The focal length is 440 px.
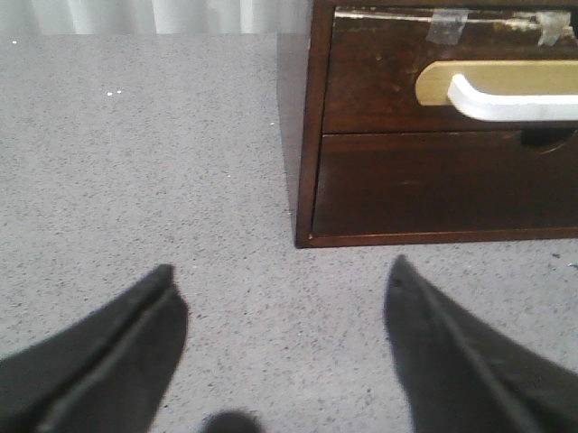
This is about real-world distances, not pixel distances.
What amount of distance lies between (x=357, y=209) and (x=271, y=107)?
0.233 meters

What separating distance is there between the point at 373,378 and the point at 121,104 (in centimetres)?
41.6

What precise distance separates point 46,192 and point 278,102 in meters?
0.256

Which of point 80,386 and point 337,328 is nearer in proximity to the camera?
point 80,386

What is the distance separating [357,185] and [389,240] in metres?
0.071

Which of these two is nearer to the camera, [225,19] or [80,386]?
[80,386]

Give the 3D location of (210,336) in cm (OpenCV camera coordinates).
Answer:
(-5.5, 9.8, 31.1)

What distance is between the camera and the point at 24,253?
360 mm

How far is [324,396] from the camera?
28.3 cm

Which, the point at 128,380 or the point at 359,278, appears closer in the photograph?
the point at 128,380

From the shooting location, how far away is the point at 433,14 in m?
0.245

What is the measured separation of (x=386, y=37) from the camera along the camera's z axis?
25.2cm

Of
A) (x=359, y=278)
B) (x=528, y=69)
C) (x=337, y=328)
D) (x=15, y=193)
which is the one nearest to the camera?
(x=528, y=69)

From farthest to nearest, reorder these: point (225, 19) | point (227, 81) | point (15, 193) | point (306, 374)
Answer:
point (225, 19) > point (227, 81) > point (15, 193) > point (306, 374)

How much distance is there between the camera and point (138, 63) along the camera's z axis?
605mm

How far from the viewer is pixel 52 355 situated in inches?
2.85

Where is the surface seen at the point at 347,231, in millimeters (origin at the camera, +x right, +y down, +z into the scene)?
(47, 29, 362)

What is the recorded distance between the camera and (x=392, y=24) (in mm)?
247

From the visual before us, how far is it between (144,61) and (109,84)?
70 millimetres

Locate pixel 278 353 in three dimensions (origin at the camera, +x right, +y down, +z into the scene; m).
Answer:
(-0.008, 0.107, 0.303)

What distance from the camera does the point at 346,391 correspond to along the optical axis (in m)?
0.286

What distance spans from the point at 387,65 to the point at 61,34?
59.2 centimetres

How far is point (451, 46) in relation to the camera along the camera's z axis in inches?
10.17
